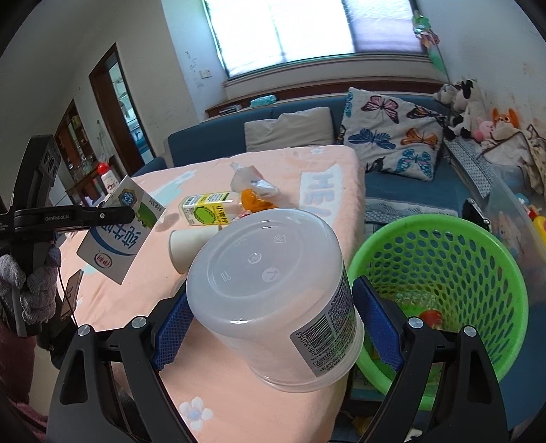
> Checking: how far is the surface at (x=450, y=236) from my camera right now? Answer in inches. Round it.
10 in.
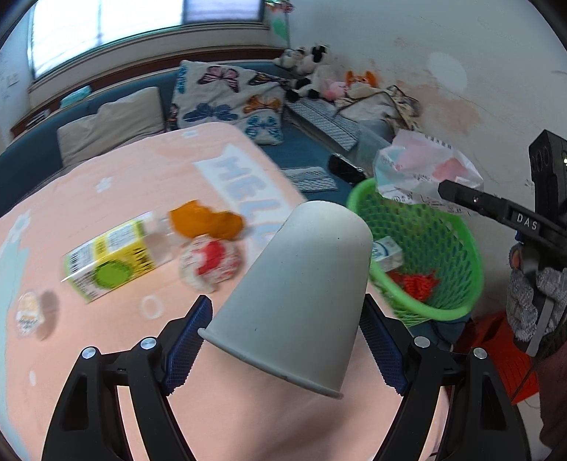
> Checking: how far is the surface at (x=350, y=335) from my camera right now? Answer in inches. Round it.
3 in.
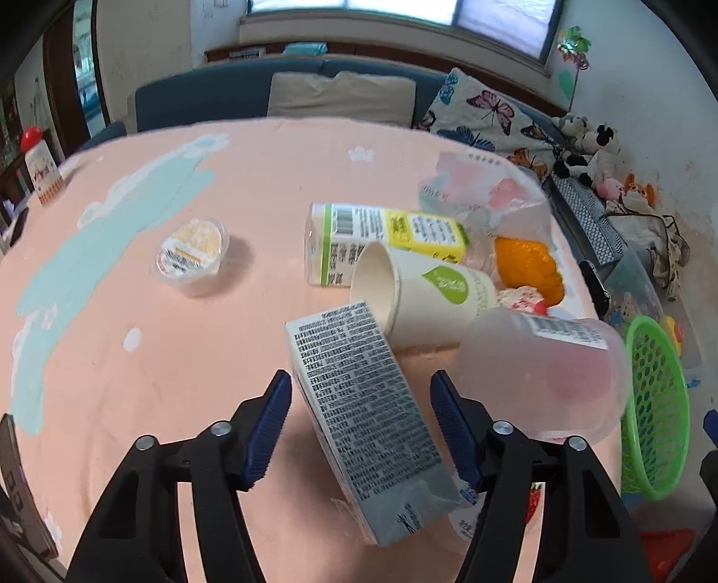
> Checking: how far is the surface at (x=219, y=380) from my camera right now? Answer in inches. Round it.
6 in.
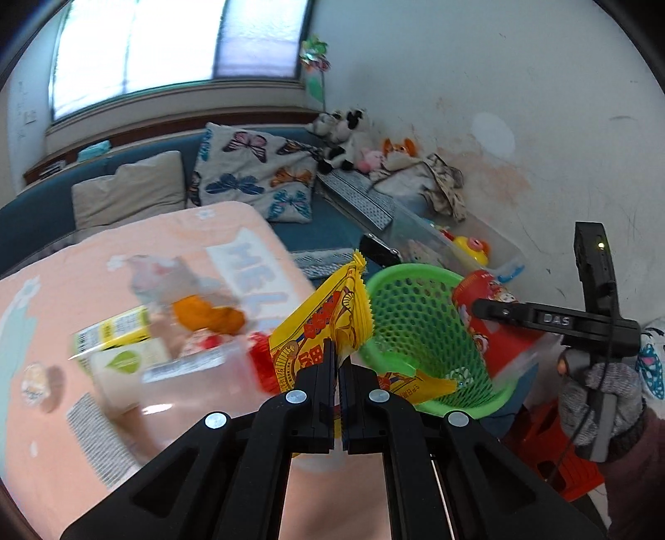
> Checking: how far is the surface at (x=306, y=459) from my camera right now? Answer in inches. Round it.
8 in.
